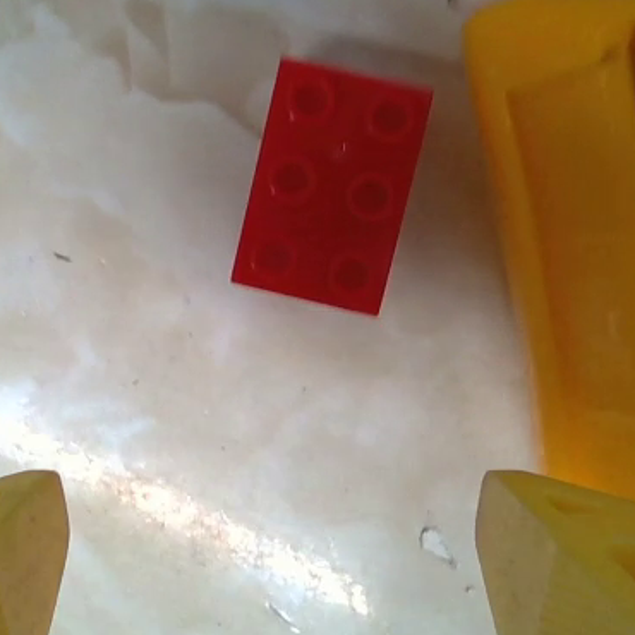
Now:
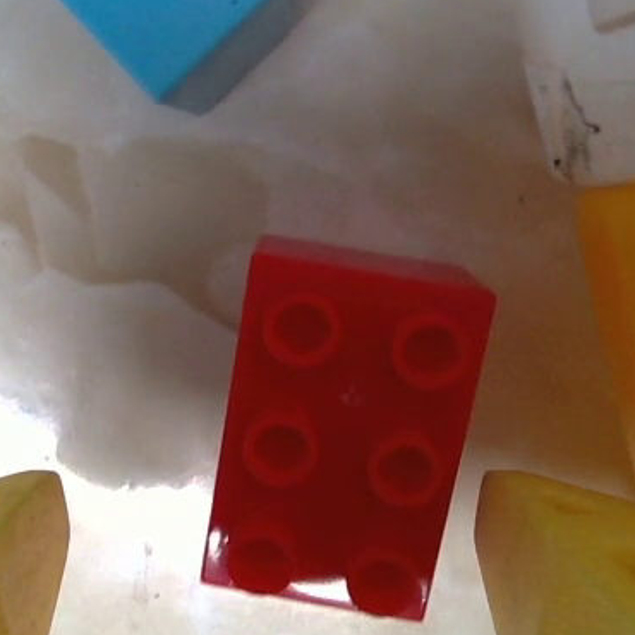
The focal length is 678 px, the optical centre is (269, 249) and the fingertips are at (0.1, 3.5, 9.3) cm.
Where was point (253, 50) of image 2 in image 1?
out of view
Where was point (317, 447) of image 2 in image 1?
[315, 180]
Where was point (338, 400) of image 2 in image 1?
[330, 155]
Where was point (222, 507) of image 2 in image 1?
[251, 220]
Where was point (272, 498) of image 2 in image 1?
[283, 214]
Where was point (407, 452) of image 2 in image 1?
[371, 185]
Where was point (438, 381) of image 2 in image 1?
[393, 138]
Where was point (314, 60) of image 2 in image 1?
out of view
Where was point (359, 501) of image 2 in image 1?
[340, 219]
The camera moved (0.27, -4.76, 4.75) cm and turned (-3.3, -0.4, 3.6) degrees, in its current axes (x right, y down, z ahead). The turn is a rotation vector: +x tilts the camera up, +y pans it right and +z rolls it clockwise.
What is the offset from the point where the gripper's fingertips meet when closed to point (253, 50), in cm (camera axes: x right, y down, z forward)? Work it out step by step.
Match in image 1: out of view, so can't triangulate
Depth ≈ 8.7 cm
Right of the camera = (x - centre x) · depth / focal length = (253 - 269) · 8.7 / 678 = -0.2 cm
Down from the camera = (y - centre y) · depth / focal length = (50 - 249) · 8.7 / 678 = -2.6 cm
Offset = (right, down, depth) - fingertips = (-0.2, -2.6, 8.7) - (0.1, 3.5, 9.3) = (-0.3, -6.1, -0.6) cm
If I closed now, would that point be between the fingertips? no
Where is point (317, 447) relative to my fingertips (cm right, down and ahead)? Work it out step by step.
Match in image 1: (315, 180)
Lens distortion: small
Without the rotation = (315, 180) rotated by (3.3, 0.4, -3.6) degrees = (314, 137)
Parallax in y = 137 - 447 = -310 px
Pixels from centre = 137 - 249 = -112 px
Depth = (focal length · move down - pixels from centre · move ahead) / parallax = (678 · (-4.76) - (-112) · 4.75) / (-310) = (-3227.28 - (-532)) / (-310) = -2695.28 / (-310) = 8.7 cm
Right of the camera = (x - centre x) · depth / focal length = (317 - 269) · 8.7 / 678 = 0.6 cm
Down from the camera = (y - centre y) · depth / focal length = (447 - 249) · 8.7 / 678 = 2.5 cm
Offset = (right, down, depth) - fingertips = (0.6, 2.5, 8.7) - (0.1, 3.5, 9.3) = (0.5, -1.0, -0.6) cm
If I closed now, would that point be between the fingertips? maybe
